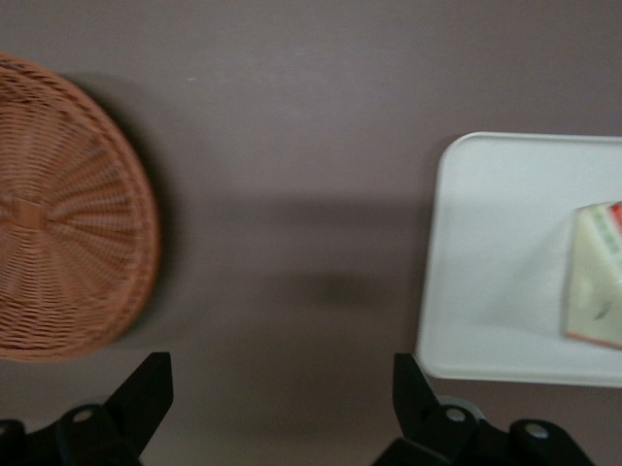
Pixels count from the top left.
Question: what depth is the surface at (572, 396) at
Answer: 42.9 cm

Question: Camera distance of the surface at (454, 58)?
Answer: 34.3 cm

Question: How far from the camera would you say the surface at (587, 212) is?
Answer: 37.2 cm

Question: distance from camera to the surface at (540, 82)?
Answer: 34.5 cm

